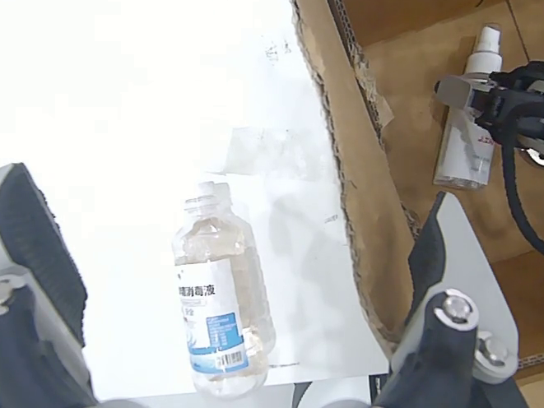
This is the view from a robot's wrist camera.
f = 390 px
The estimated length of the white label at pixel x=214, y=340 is 9 centimetres.
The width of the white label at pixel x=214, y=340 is 5 centimetres.
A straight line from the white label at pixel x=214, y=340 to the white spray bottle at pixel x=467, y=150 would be 26 centimetres long.
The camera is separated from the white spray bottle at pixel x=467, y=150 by 31 centimetres.
